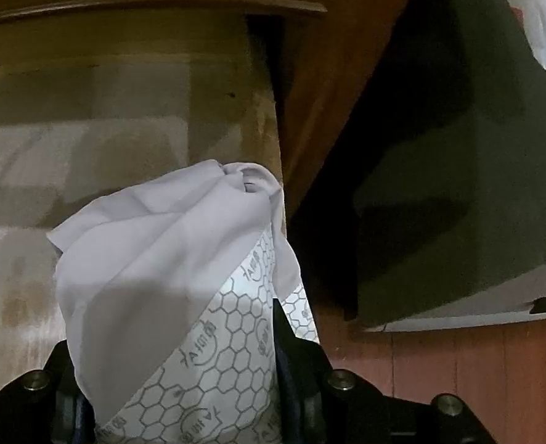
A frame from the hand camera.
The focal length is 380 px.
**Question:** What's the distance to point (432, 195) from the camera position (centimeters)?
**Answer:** 26.7 centimeters

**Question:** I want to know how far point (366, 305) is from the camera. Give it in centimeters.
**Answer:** 37.8 centimeters

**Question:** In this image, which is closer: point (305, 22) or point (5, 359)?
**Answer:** Point (305, 22)

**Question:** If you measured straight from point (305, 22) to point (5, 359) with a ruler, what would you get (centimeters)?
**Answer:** 24.5 centimeters

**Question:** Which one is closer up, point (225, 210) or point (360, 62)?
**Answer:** Point (225, 210)

